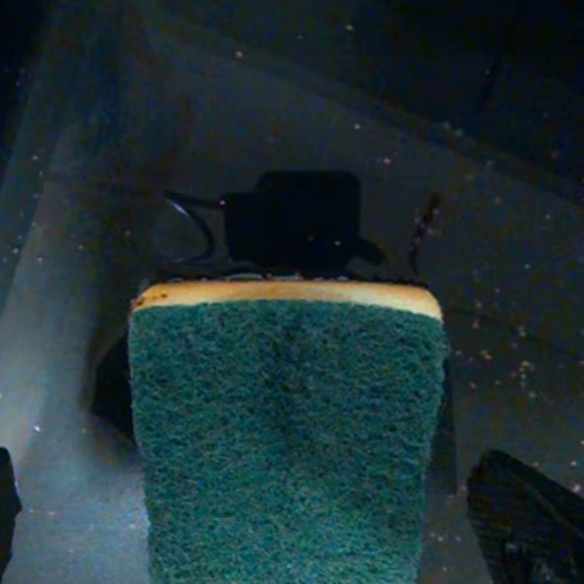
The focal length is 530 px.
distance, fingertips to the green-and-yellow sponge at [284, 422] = 1.4 cm
